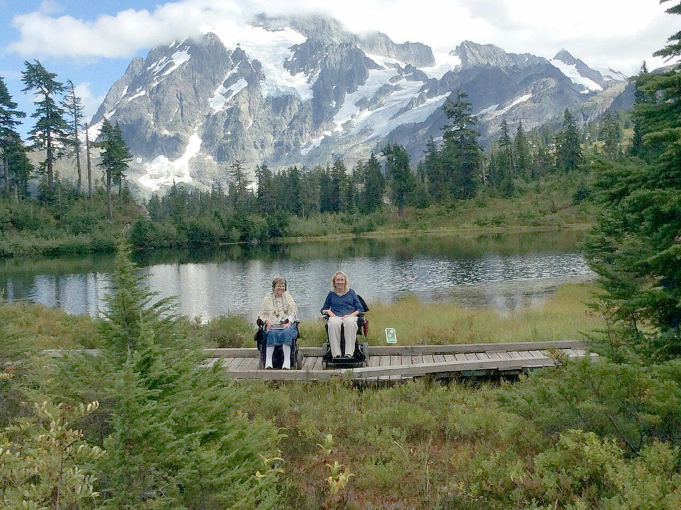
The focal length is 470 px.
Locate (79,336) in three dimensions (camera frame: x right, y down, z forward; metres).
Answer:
(-6.05, 1.89, 11.02)

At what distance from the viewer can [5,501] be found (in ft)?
9.04

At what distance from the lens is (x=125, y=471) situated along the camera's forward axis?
112 inches

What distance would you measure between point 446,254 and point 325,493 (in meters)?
39.7

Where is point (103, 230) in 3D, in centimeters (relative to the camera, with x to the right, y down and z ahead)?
(-3065, -318, 6130)

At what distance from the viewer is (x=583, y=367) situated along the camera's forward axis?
4285 mm

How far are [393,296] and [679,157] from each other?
66.0 feet

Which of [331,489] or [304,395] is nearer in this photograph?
[331,489]

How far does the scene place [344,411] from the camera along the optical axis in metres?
6.11

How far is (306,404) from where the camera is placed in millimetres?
6364

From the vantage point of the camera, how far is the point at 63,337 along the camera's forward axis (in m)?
12.2

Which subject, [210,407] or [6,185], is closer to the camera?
[210,407]

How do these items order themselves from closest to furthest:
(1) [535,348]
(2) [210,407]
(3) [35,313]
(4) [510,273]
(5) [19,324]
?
(2) [210,407], (1) [535,348], (5) [19,324], (3) [35,313], (4) [510,273]

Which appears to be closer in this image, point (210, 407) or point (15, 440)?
point (210, 407)

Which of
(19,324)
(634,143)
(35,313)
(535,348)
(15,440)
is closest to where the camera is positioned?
(15,440)

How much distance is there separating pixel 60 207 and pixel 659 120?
229 ft

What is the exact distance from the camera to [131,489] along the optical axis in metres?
2.87

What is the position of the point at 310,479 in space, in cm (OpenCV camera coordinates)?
(-27, 206, 435)

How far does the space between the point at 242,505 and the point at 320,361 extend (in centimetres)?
574

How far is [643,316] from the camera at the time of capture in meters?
5.31

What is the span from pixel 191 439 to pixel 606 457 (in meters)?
3.09

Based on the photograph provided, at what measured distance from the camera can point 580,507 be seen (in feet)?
10.5

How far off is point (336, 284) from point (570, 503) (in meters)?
5.77
